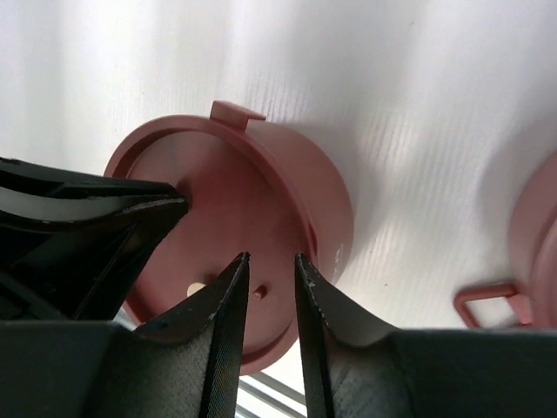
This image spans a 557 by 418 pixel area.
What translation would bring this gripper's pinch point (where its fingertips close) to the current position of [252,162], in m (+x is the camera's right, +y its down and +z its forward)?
(-0.008, -0.043, 0.006)

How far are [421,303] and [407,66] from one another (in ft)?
0.50

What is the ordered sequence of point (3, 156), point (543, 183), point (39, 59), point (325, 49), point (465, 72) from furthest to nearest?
point (3, 156) → point (39, 59) → point (325, 49) → point (465, 72) → point (543, 183)

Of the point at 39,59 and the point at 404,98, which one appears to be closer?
the point at 404,98

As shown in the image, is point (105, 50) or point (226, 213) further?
point (105, 50)

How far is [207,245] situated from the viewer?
0.607 feet

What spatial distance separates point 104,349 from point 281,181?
0.12 metres

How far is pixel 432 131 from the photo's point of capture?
0.21 metres

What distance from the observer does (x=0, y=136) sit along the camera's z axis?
422mm

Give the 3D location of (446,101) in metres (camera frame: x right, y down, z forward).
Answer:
(0.099, -0.065, 0.199)

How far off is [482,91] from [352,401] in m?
0.20

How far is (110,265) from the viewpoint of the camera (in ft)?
0.48

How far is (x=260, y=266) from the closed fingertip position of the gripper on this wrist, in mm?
26

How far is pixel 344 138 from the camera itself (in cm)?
23.1

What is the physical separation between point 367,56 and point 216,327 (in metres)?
0.20

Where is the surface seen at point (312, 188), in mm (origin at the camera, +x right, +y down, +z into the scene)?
(17, -12, 174)

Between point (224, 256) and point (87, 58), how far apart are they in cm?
27.3

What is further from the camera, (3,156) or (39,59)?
(3,156)

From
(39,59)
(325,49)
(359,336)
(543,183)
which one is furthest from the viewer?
(39,59)

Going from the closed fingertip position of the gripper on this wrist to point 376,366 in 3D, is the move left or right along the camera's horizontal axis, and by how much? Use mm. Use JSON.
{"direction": "right", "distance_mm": 16}

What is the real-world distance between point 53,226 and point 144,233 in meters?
0.06

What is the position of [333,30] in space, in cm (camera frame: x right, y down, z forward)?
(3.6, -11.8, 21.9)

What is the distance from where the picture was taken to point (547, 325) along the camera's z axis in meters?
0.14

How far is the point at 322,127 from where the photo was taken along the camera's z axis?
0.24 metres

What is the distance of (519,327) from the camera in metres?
0.20

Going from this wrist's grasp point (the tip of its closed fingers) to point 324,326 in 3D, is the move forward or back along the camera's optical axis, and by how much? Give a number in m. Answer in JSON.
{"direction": "back", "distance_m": 0.073}

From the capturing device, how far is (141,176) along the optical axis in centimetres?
19.5
